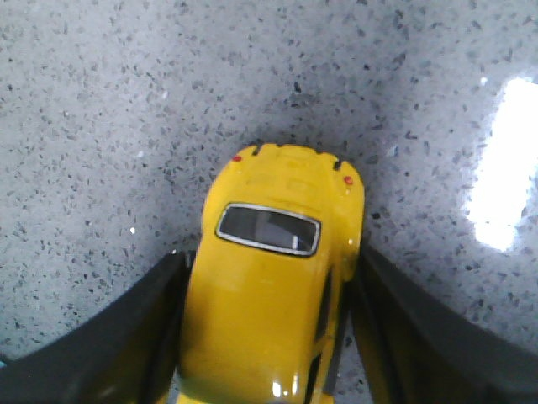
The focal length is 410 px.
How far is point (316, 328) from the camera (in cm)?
9.7
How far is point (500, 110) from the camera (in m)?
0.113
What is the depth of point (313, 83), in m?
0.128
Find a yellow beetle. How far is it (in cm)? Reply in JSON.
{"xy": [284, 205], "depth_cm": 10.3}
